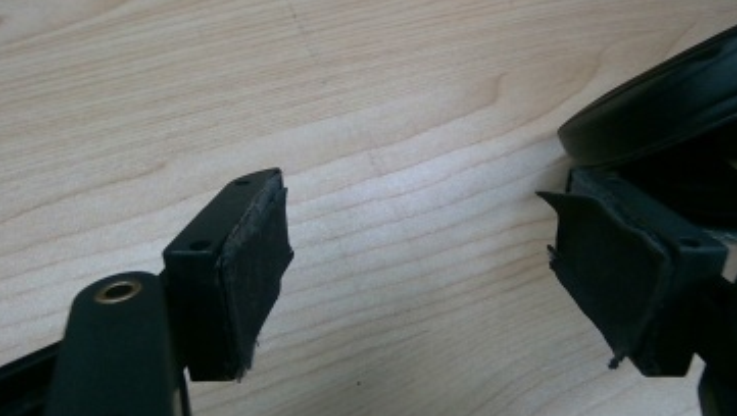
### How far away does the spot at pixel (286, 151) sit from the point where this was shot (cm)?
The depth is 16.2 cm.

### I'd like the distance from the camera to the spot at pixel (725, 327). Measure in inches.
It's 2.5 in away.

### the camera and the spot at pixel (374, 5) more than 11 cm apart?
yes

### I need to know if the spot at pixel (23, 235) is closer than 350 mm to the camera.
yes

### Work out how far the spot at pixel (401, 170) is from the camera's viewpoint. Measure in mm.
The camera is 160 mm from the spot at pixel (401, 170).

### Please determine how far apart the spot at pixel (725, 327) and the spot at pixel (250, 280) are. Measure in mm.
roughly 79 mm

